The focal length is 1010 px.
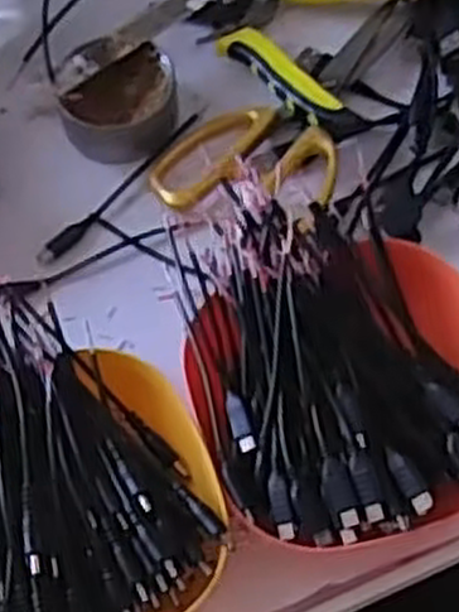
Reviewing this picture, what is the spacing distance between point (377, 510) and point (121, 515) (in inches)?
4.18

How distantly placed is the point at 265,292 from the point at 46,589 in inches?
6.32

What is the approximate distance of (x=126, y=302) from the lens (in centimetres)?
51.1

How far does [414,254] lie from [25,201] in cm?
21.1

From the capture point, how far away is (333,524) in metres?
0.414

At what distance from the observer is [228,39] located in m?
0.571

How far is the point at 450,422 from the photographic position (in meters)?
0.435

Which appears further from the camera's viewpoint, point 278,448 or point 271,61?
point 271,61

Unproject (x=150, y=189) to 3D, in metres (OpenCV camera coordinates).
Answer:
(-0.041, -0.059, 0.540)

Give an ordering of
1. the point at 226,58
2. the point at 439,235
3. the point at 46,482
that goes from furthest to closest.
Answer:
the point at 226,58 → the point at 439,235 → the point at 46,482

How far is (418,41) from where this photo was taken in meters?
0.573

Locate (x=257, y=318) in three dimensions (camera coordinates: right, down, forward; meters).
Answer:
(0.012, 0.006, 0.451)

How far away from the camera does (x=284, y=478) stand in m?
0.423

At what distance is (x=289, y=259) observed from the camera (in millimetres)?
453

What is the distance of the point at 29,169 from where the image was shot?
561 mm

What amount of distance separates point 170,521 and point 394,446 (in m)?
0.100

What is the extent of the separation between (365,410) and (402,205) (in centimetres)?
12.8

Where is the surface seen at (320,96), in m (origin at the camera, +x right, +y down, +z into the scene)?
(0.046, -0.104, 0.537)

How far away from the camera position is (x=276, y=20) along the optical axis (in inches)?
23.19

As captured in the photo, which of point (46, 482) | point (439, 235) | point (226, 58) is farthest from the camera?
point (226, 58)

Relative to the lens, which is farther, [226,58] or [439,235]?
[226,58]

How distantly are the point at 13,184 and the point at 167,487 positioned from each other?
0.216 metres

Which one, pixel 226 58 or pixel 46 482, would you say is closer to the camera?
pixel 46 482
